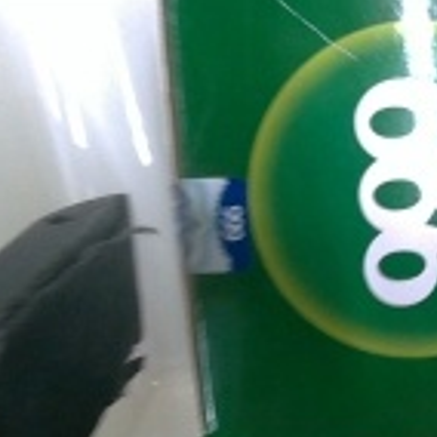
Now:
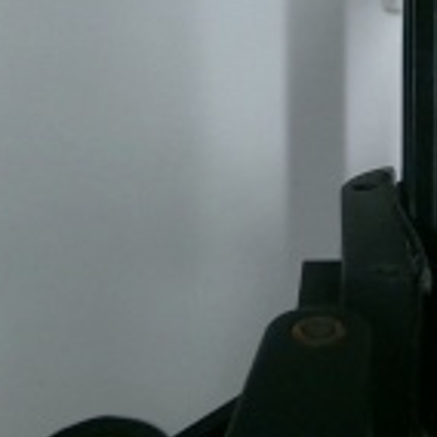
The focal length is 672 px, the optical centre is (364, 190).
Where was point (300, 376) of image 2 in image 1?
on the gripper
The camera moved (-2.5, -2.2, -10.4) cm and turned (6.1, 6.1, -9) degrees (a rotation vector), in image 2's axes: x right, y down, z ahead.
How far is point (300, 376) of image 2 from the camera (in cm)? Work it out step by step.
Match in image 1: it moves with the camera, so can't triangulate
Depth ≈ 6.5 cm
